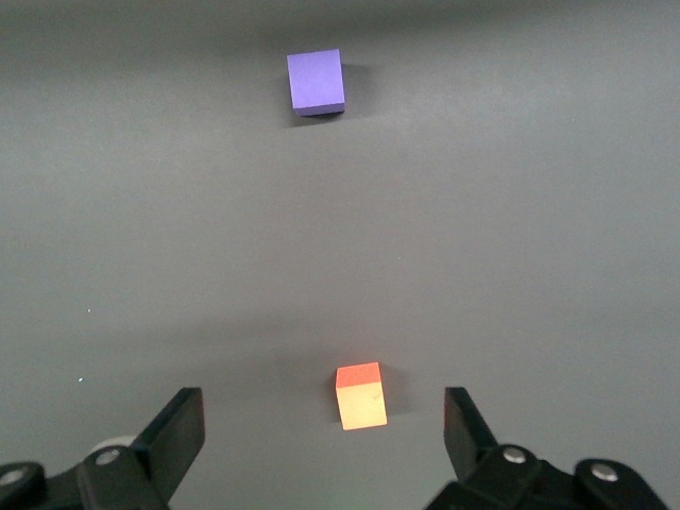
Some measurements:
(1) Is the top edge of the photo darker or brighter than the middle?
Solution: Darker
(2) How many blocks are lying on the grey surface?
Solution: Two
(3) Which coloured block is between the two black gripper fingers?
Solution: The orange and yellow one
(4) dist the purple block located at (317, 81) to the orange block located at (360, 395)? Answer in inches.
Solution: 15.5 inches
